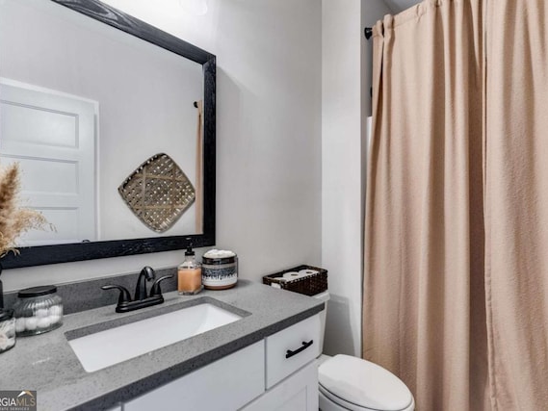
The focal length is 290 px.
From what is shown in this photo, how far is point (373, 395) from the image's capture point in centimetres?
118

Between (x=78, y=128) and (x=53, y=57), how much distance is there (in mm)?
219

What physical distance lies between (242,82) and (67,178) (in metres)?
0.88

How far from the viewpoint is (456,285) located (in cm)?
136

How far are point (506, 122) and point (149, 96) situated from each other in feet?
4.97

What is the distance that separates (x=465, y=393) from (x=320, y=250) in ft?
3.34

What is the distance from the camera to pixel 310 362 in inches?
37.9

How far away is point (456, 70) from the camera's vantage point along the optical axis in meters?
1.41

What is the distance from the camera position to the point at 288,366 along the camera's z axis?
34.4 inches

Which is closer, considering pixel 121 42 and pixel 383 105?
pixel 121 42

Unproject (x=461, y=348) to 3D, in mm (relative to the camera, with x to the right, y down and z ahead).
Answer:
(884, 675, 1313)

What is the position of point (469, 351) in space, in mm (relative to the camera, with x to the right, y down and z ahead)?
(921, 689, 1314)

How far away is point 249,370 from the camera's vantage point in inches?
30.2

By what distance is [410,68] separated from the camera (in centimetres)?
158

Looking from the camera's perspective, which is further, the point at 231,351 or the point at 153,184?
the point at 153,184

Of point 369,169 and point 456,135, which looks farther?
point 369,169

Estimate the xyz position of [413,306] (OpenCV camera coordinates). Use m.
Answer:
(0.77, 0.56, 1.55)

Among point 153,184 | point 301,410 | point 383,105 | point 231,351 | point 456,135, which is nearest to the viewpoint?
point 231,351

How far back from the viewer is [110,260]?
102cm

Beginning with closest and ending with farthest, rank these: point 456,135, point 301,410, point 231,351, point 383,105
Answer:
point 231,351 < point 301,410 < point 456,135 < point 383,105

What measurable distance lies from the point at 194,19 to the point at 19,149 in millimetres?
845

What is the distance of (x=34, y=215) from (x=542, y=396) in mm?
1966

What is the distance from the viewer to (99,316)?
0.91 meters
